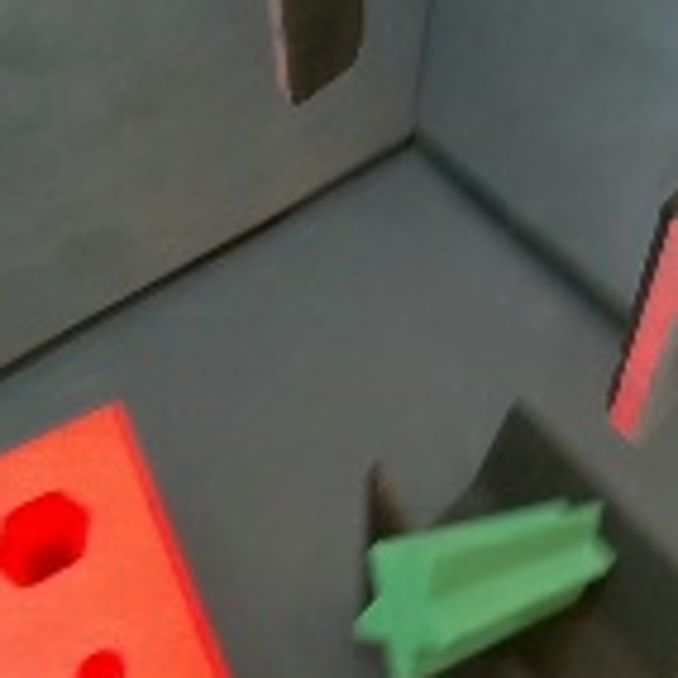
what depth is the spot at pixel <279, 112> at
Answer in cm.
51.3
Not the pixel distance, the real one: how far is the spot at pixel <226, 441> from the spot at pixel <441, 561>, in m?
0.201
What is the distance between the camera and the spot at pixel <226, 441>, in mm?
410
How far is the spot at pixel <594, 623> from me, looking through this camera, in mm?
339
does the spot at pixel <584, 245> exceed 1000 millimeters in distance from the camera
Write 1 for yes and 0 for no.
0
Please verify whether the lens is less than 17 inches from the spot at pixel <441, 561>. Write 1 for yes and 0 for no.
1
